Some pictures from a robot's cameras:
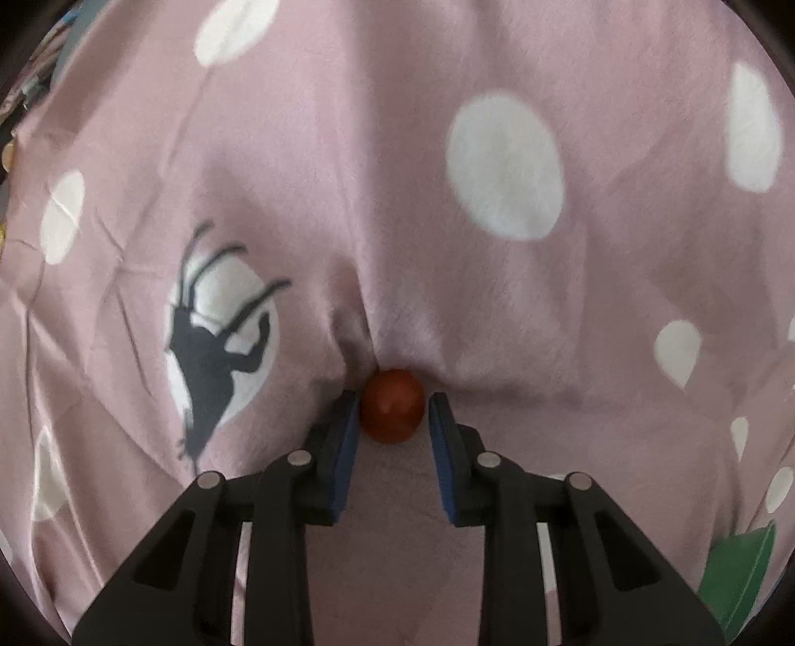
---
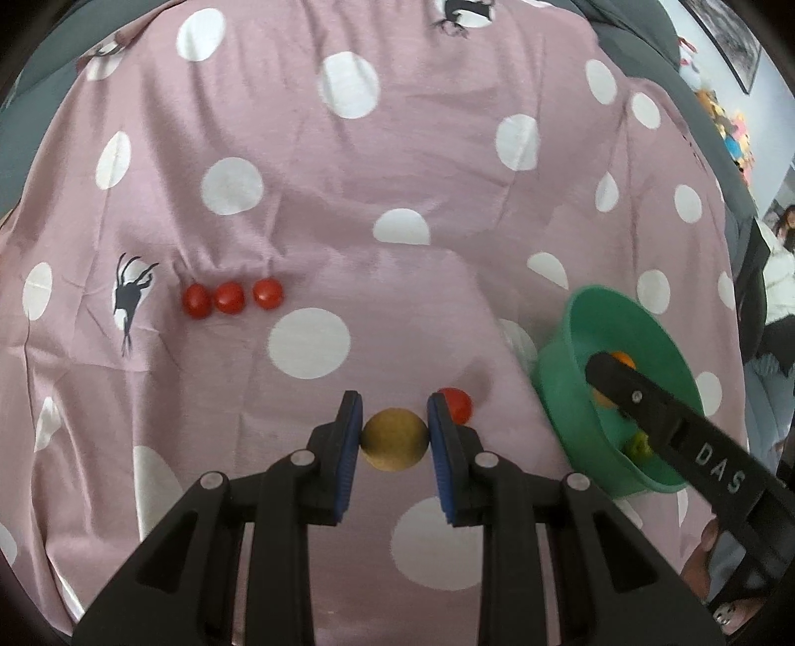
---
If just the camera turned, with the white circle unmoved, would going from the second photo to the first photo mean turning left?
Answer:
yes
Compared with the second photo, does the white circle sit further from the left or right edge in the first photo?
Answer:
left
